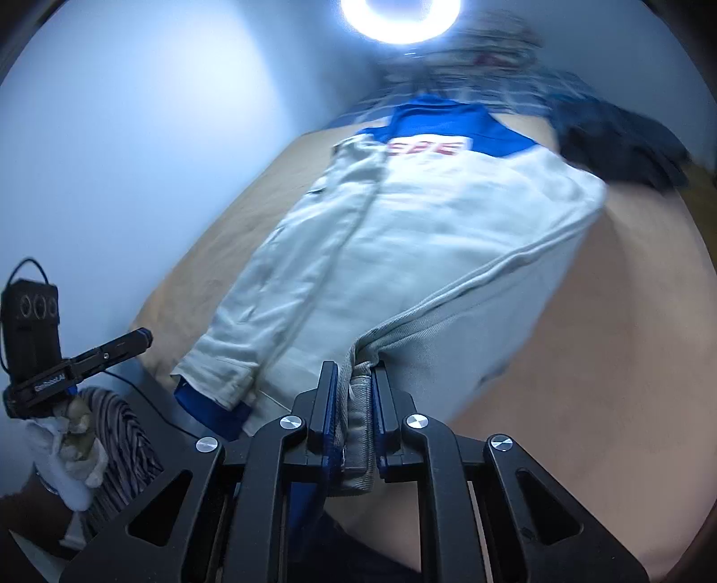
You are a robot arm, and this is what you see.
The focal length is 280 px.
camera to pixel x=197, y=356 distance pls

30.6 cm.

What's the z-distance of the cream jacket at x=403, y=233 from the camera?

31.5 cm.

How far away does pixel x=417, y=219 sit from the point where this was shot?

32.1 cm.

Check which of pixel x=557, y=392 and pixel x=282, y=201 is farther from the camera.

Pixel x=282, y=201.

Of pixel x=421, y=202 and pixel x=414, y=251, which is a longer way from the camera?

Pixel x=421, y=202.

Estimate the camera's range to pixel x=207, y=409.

24.5 cm.

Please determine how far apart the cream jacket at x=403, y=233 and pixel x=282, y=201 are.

29.5 cm.

